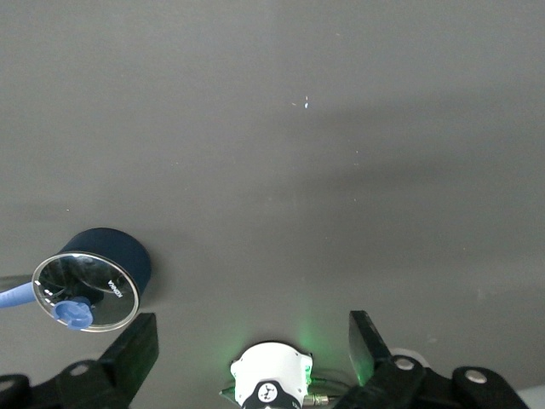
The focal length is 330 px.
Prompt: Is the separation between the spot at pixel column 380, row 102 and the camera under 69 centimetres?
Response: yep

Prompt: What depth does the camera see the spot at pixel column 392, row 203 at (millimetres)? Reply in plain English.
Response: The spot at pixel column 392, row 203 sits 571 millimetres from the camera.

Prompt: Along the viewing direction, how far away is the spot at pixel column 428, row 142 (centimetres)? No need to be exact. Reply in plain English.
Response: The range from the camera to the spot at pixel column 428, row 142 is 52 centimetres.

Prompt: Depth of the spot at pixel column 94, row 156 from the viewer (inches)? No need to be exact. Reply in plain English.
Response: The spot at pixel column 94, row 156 is at a depth of 21 inches.

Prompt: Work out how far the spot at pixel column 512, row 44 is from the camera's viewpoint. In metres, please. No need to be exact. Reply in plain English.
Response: In this image, the depth of the spot at pixel column 512, row 44 is roughly 0.46 metres.

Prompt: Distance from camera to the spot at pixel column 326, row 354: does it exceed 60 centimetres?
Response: yep

